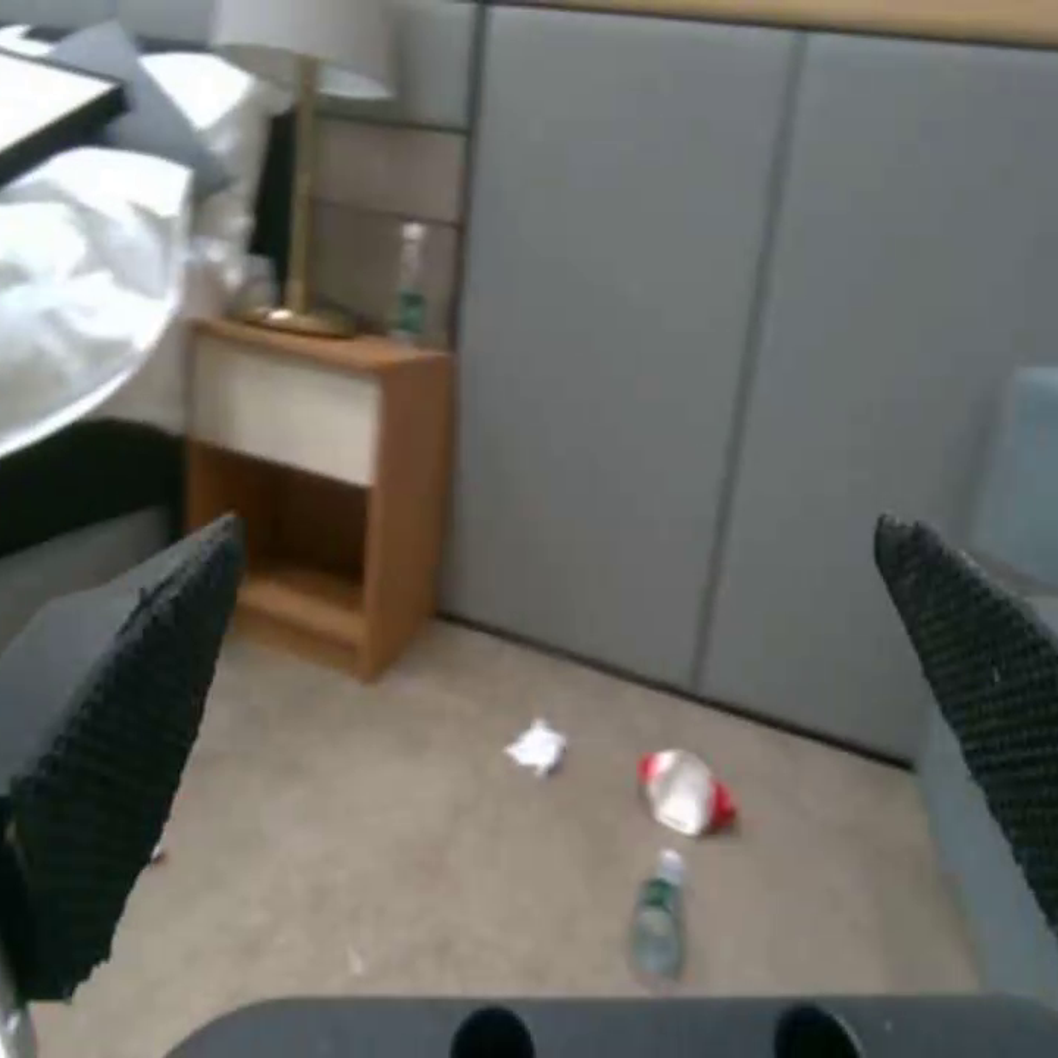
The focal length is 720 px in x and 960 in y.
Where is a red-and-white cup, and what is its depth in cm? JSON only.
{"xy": [685, 789], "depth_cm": 104.4}
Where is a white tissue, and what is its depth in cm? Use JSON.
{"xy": [537, 747], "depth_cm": 115.3}
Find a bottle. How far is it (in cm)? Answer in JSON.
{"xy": [659, 919], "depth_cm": 81.1}
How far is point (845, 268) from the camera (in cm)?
114.5
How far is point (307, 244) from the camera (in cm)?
137.0
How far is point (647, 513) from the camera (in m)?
1.334
